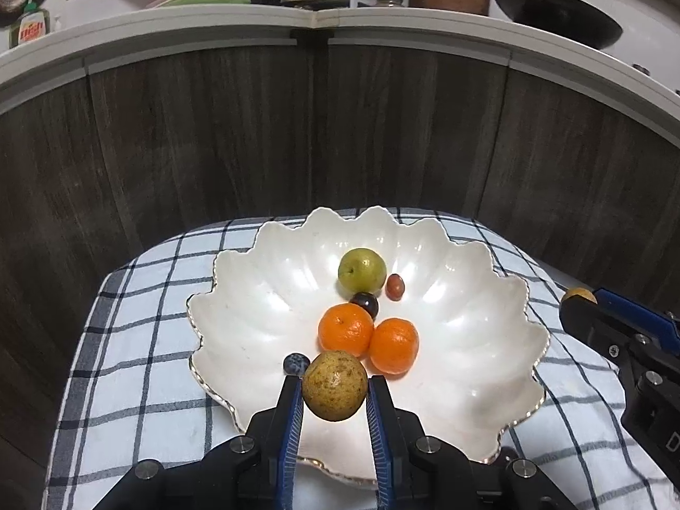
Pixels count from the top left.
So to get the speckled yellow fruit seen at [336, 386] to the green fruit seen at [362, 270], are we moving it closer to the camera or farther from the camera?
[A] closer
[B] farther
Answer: B
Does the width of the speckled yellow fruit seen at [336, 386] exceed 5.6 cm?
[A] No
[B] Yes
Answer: A
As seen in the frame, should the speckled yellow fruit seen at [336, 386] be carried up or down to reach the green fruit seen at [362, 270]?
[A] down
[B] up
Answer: B
